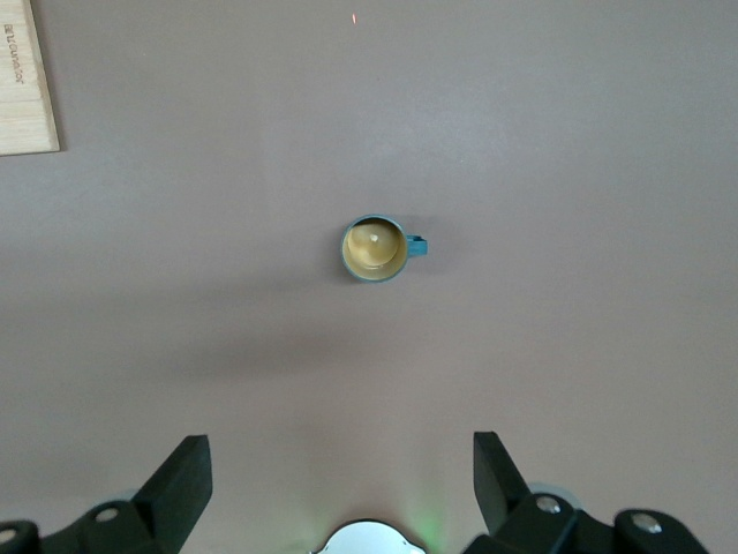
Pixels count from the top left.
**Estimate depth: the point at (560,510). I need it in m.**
Around 0.101 m

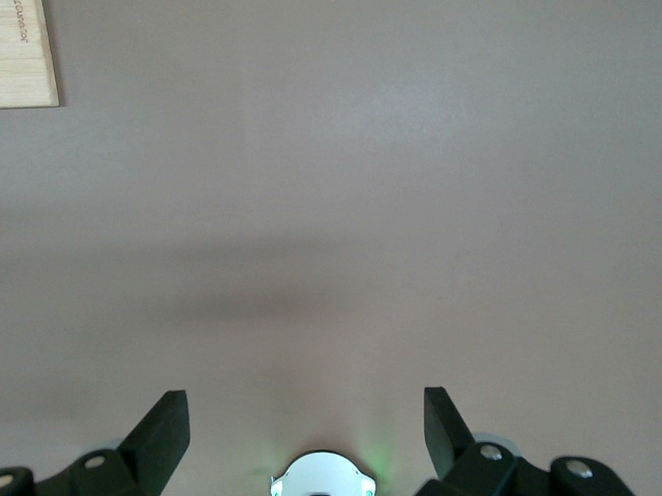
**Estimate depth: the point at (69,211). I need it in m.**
Around 0.633 m

